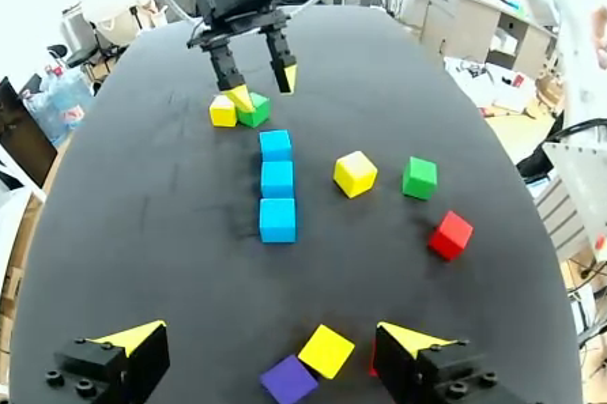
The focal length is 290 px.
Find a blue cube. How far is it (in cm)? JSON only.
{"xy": [276, 210], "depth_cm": 25.0}
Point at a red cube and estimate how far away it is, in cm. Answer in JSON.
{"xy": [449, 240], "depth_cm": 22.4}
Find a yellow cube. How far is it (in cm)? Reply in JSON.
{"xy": [355, 174], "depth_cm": 26.2}
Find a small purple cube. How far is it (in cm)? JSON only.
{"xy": [289, 380], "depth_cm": 17.8}
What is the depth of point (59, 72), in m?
1.34
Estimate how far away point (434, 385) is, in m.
0.06
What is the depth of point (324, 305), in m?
0.23
